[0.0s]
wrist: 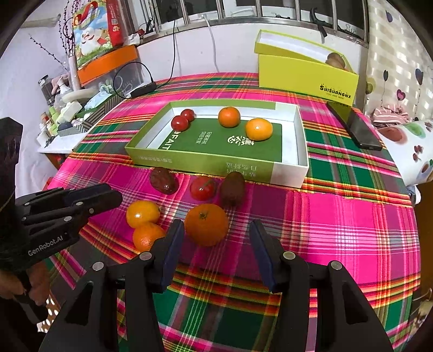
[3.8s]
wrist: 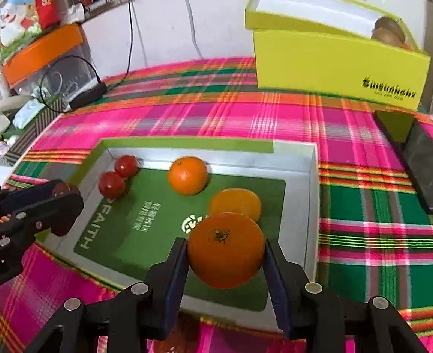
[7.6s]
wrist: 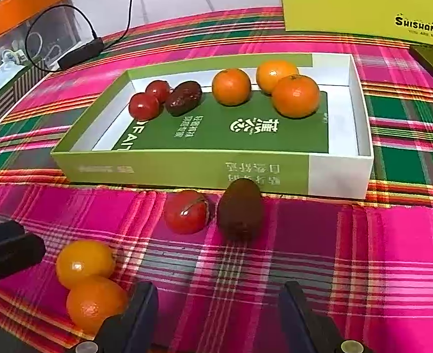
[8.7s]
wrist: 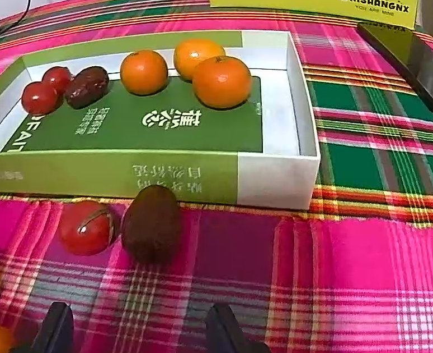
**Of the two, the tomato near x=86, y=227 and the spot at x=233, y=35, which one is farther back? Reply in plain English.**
Looks like the spot at x=233, y=35.

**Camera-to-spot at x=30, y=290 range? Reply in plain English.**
Approximately 14.8 cm.

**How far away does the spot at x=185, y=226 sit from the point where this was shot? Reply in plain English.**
About 17.2 cm from the camera.

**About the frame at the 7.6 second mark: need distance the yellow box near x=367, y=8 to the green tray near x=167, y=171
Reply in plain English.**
Looks like 36.4 cm.

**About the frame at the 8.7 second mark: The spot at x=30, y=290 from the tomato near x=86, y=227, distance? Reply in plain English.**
I get 4.6 cm.

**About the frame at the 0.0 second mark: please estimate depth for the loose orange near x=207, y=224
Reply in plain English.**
Depth: 13.7 cm.

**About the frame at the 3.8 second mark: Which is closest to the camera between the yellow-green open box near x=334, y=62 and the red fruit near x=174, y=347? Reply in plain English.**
Pretty sure it's the red fruit.

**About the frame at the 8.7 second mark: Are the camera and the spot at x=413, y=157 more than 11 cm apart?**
yes

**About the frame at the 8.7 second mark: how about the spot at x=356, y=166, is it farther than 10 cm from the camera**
yes

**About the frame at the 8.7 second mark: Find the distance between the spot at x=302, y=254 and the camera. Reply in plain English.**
About 15.9 cm from the camera.

